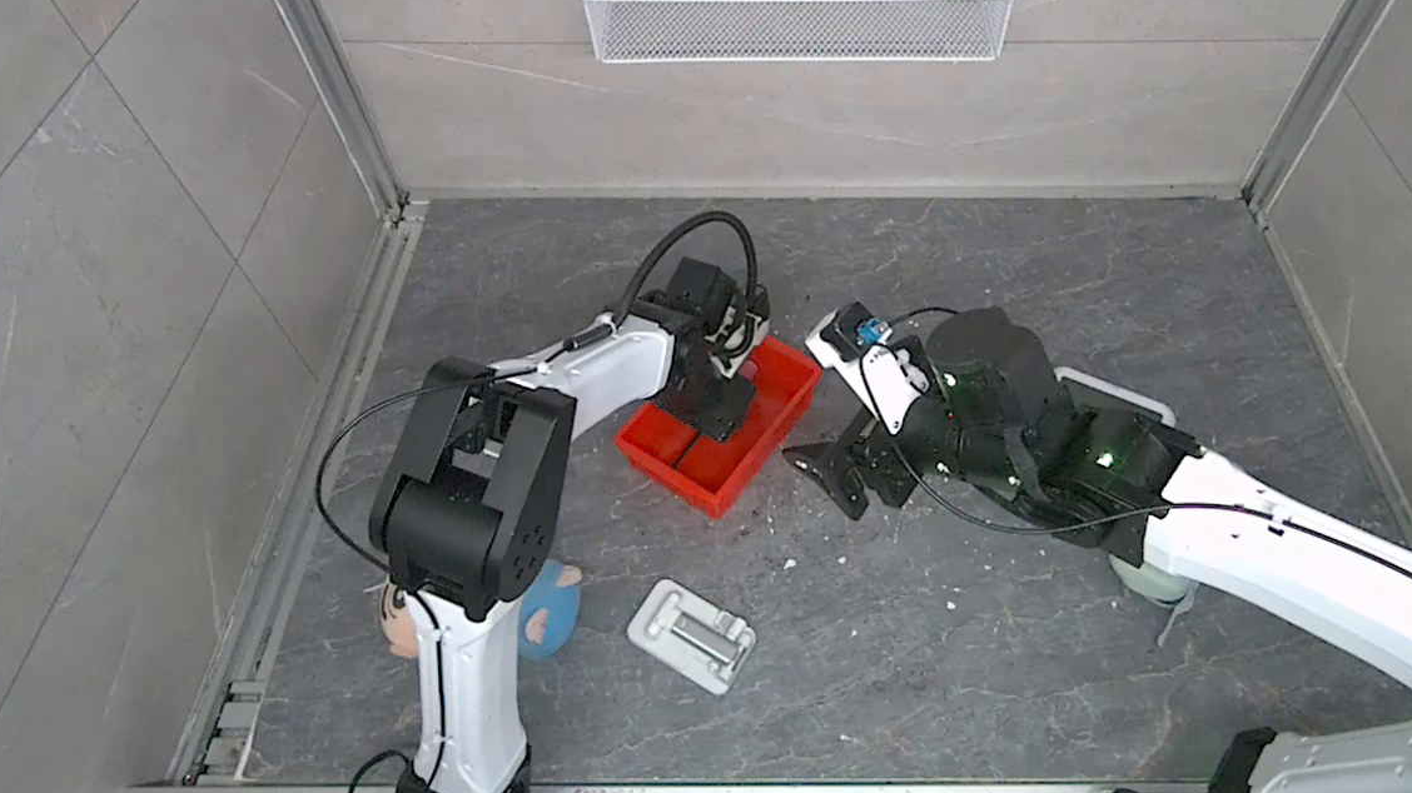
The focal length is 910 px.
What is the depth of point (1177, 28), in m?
1.074
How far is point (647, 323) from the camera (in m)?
0.732
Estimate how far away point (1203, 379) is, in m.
1.053
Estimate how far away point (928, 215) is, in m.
1.219
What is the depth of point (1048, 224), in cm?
120.9
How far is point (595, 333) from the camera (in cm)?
65.8
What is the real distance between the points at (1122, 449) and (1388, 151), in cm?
73.3
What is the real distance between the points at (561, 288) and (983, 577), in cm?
59.7
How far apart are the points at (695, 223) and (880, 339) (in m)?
0.256
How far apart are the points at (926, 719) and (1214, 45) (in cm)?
83.2
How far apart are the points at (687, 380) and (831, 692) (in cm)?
32.3
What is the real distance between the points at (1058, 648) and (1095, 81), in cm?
66.3
